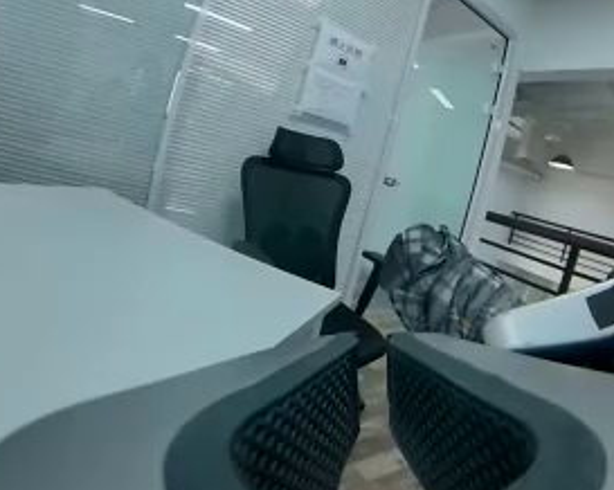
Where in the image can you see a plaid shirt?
[432, 275]

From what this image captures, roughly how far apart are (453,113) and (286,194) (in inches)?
49.59

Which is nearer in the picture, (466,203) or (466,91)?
(466,91)

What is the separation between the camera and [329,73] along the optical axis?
143.5cm

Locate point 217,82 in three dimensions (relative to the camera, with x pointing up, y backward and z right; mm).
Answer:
(645, -1273, -385)

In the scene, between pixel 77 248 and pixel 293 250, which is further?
pixel 293 250

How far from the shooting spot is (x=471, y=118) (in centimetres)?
196.7

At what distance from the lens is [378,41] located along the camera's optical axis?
147.5 centimetres

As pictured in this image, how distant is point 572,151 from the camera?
14.264ft

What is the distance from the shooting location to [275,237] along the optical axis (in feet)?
4.541

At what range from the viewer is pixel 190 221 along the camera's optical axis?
1.440 metres

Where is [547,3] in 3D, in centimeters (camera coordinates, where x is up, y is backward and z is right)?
(174.2, -169.0, 175.8)

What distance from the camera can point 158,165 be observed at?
1.298m

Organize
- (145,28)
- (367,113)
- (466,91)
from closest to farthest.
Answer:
(145,28) < (367,113) < (466,91)

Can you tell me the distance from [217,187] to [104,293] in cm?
94.1

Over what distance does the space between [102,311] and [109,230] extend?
1.303 ft

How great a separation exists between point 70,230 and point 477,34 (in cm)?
236.9

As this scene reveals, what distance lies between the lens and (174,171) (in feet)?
4.409
